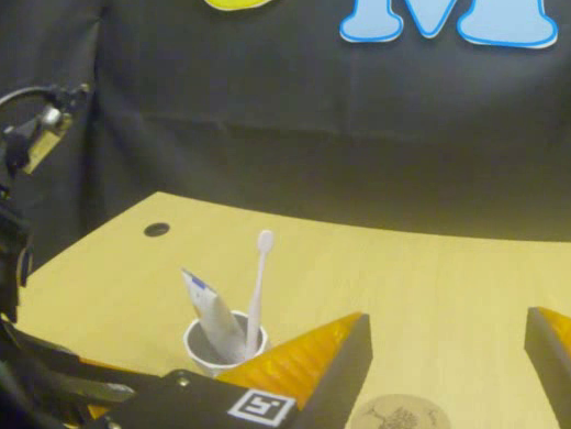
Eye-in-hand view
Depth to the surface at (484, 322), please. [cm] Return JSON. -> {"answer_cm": 36.9}
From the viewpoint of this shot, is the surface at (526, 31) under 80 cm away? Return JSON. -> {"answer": true}
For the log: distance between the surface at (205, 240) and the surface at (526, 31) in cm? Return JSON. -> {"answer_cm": 64.0}
